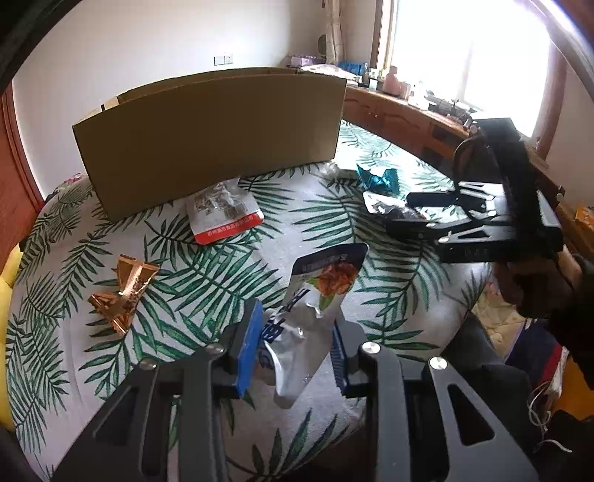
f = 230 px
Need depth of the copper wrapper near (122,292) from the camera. Roughly 12cm.
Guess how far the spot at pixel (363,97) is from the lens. Roughly 122cm.
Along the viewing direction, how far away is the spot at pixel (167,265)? Roughly 16cm.
